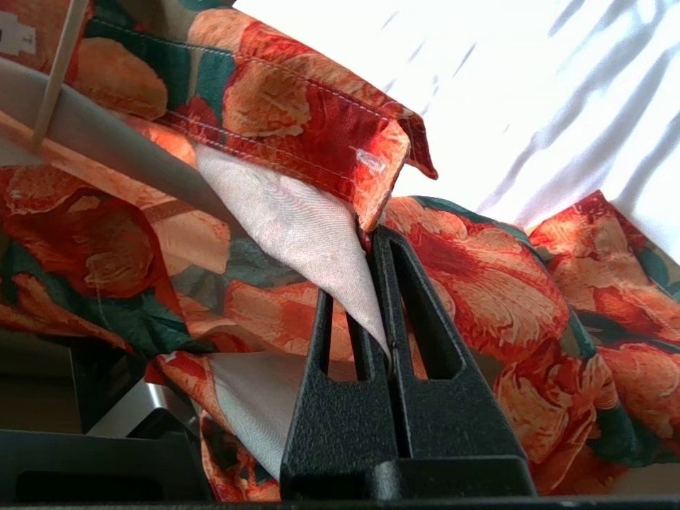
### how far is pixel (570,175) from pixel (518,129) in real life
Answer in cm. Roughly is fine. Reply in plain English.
The direct distance between pixel (518,129) and pixel (570,175) works out to 6cm.

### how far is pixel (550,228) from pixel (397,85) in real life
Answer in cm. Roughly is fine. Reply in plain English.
The direct distance between pixel (397,85) and pixel (550,228) works out to 23cm.

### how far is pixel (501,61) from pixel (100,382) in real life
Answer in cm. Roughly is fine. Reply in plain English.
The direct distance between pixel (100,382) and pixel (501,61) works out to 65cm.

